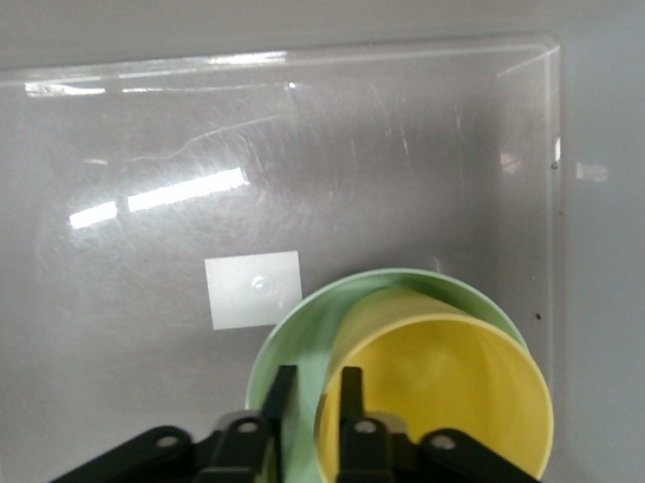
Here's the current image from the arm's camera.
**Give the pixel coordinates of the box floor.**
[318, 163]

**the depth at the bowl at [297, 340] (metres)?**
Approx. 0.208 meters

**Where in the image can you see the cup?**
[450, 389]

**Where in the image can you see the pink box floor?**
No pink box floor visible

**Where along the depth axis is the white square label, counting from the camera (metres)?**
Approx. 0.226 meters

